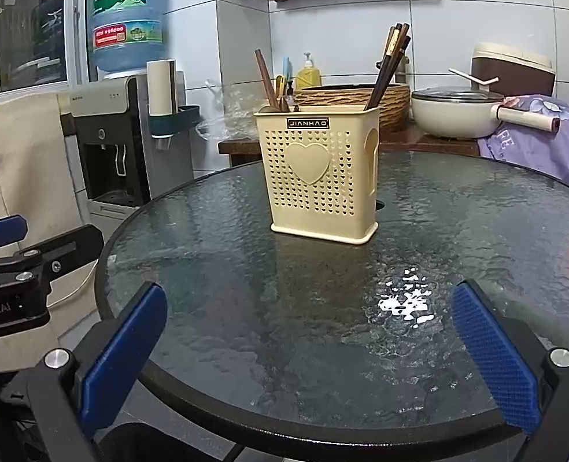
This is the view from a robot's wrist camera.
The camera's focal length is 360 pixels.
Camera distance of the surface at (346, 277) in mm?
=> 357mm
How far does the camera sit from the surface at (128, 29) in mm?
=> 902mm
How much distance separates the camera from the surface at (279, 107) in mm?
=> 445mm
